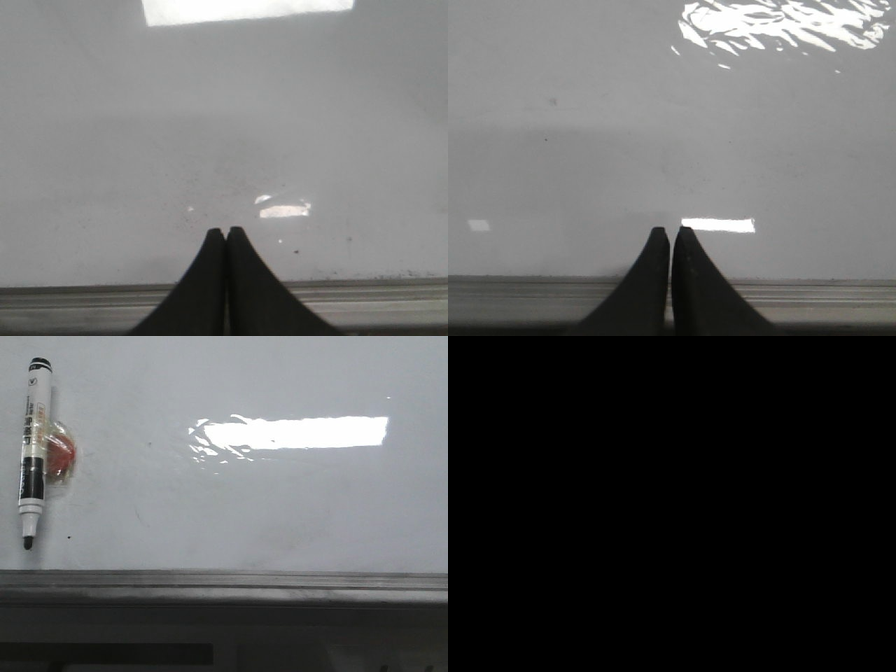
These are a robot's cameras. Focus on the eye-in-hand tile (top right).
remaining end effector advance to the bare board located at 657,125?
The bare board located at 657,125 is 0.062 metres ahead.
